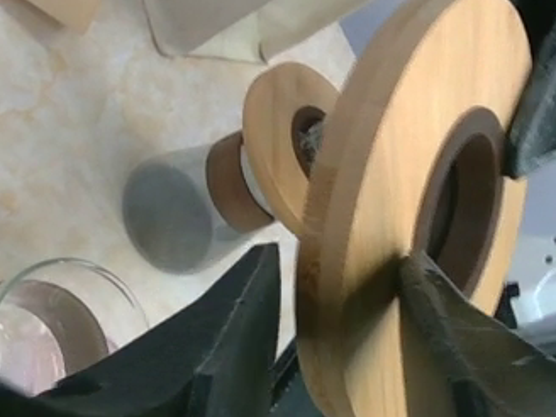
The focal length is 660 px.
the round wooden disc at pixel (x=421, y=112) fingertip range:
0.039 m
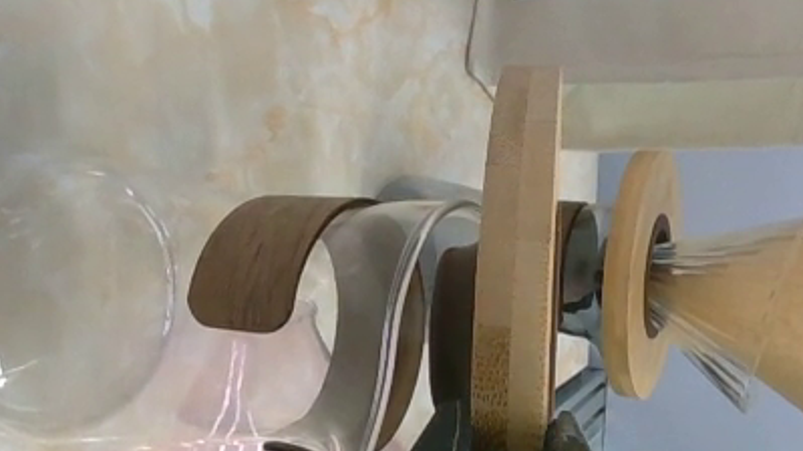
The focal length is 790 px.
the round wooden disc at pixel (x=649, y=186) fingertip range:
0.226 m
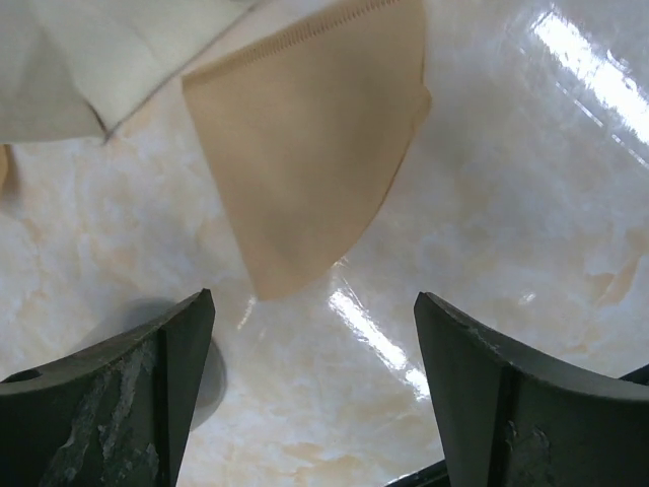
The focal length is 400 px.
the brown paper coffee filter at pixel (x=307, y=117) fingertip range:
0.081 m
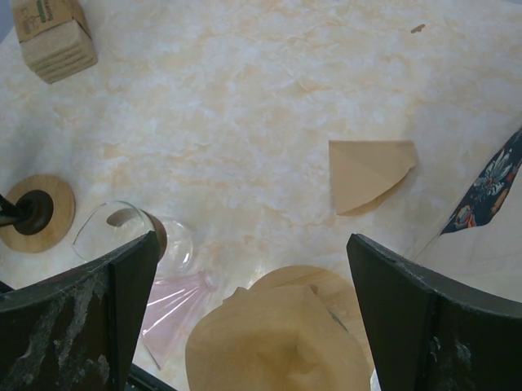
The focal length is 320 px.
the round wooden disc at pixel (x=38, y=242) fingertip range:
0.448 m
